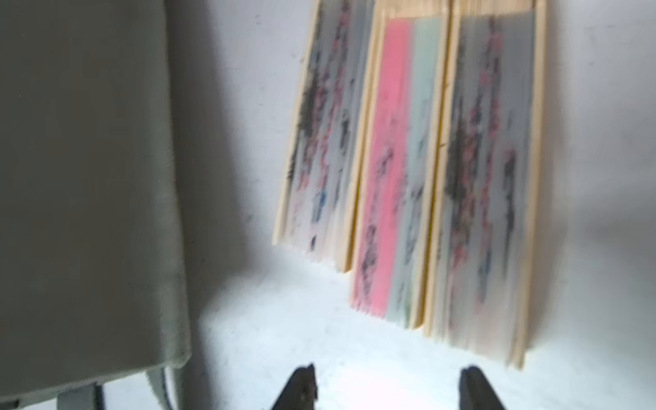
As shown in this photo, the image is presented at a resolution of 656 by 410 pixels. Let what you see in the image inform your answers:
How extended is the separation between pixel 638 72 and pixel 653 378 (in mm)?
83

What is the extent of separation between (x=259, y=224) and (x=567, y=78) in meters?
0.148

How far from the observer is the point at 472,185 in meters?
0.140

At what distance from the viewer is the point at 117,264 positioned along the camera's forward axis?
0.189 metres

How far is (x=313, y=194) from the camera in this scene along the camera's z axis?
0.184 m

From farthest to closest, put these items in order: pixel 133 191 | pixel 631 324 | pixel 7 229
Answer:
pixel 133 191, pixel 7 229, pixel 631 324

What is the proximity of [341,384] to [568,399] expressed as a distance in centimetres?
8.8

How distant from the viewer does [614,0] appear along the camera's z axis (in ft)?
0.378

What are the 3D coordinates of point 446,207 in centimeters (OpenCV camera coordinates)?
(4.3, 0.0, 14.6)

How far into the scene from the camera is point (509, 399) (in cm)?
14.1

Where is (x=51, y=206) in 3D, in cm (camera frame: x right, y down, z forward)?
(-10.6, -0.1, 18.1)

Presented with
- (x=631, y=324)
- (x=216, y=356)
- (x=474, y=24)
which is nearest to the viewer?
(x=631, y=324)

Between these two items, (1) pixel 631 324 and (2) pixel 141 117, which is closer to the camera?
(1) pixel 631 324

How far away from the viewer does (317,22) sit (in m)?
0.184

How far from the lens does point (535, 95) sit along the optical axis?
0.128 meters

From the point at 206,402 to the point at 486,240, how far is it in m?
0.171

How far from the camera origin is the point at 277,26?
0.205 meters

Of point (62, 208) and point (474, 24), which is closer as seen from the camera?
point (474, 24)

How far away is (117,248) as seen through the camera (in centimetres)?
19.1

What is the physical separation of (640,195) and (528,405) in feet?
0.237

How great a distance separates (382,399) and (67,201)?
145 mm

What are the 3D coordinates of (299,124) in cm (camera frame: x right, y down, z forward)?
(-1.2, -3.5, 19.0)
